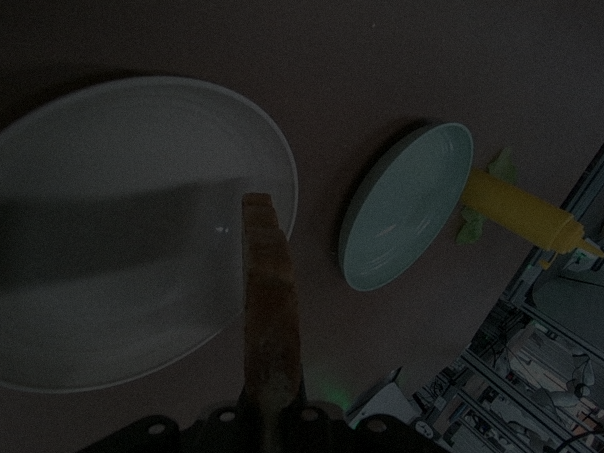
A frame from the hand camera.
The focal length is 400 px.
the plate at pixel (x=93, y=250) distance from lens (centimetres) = 21.9
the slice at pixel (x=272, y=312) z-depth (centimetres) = 12.7
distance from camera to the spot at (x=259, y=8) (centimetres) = 21.6
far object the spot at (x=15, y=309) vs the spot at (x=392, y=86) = spot at (x=392, y=86)
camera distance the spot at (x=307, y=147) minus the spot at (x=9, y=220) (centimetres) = 12.1
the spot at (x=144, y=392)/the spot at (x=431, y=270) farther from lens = spot at (x=431, y=270)
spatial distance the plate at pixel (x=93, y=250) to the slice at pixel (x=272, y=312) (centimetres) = 14.1
